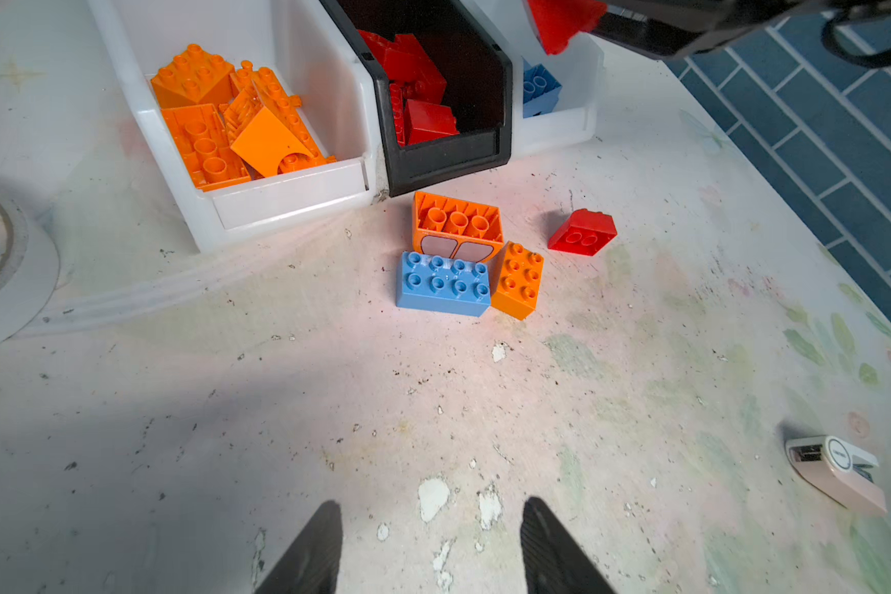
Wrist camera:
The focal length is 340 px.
- End effector frame, image vertical: up or down toward the white container at (263, 22)?
- Up.
- Sideways move to line up with the blue brick at (440, 283), please.
- Right: 0.6 cm.
- I need the approach-axis distance from the fingertips to the red lego at (587, 232).
- About 23.0 cm.
- The white container at (263, 22): still ahead of the fingertips after they advance 14 cm in the direction they face?
- Yes.
- How far must the end effector travel sideways and vertically to aim directly at the black bin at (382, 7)?
- Left: 4.3 cm; up: 17.4 cm.
- From the wrist camera's point of view, how high or low is the red lego at (587, 232) relative to the gripper's aim?
- Up: 0.9 cm.
